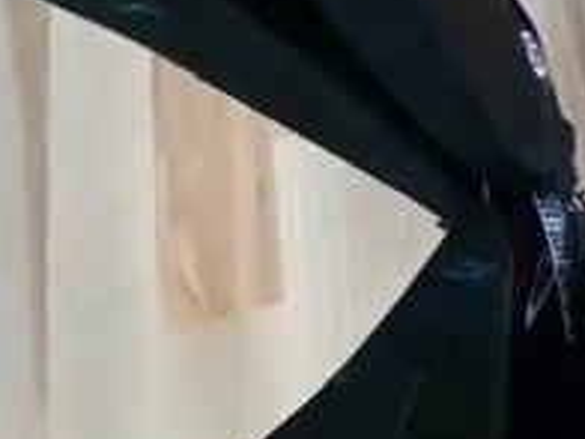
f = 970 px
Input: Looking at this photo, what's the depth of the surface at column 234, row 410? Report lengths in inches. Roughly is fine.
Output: 11 inches.
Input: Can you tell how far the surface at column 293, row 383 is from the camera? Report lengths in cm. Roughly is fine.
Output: 28 centimeters.
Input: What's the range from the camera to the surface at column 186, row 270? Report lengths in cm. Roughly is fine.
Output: 30 centimeters.
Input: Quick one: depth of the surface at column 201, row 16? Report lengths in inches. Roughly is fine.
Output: 4 inches.
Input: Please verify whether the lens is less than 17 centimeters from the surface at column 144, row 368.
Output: No.
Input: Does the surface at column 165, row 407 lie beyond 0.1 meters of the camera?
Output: Yes.
